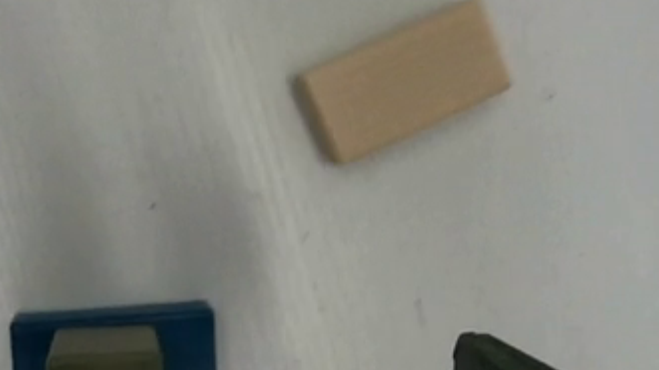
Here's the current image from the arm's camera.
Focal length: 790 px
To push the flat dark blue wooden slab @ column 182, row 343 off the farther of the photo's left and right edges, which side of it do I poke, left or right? left
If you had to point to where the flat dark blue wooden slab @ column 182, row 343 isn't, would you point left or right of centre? right
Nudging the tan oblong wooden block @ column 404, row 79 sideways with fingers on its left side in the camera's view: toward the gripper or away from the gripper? away from the gripper
